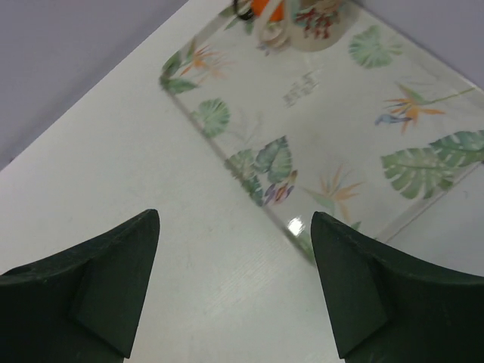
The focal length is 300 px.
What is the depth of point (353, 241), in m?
0.101
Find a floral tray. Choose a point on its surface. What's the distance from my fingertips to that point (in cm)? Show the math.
Where the fingertips would meet: at (234, 218), depth ≈ 14.9 cm
Floral tray: at (358, 130), depth ≈ 40.3 cm
Ahead = object depth - fingertip depth = 40.3 - 14.9 = 25.4 cm
Right of the fingertips ≈ 16.4 cm
Down from the fingertips ≈ -8.7 cm
Total distance = sqrt(ahead^2 + right^2 + down^2) = sqrt(25.4^2 + 16.4^2 + (-8.7)^2) = 31.5 cm
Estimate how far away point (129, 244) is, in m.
0.108
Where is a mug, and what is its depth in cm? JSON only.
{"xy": [313, 23], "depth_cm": 40.8}
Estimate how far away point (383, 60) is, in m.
0.418
